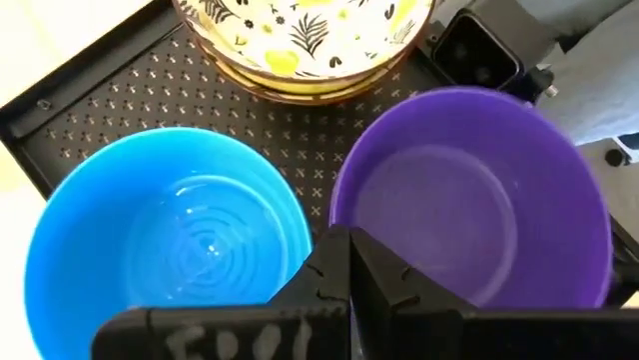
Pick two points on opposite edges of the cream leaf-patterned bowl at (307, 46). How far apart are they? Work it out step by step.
True size ≈ 8.9 cm
Edge pixels: (203, 47), (411, 47)
Size in the image = 411 - 203 = 208 px
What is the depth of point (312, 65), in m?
0.181
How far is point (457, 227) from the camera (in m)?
0.181
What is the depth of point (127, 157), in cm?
14.6
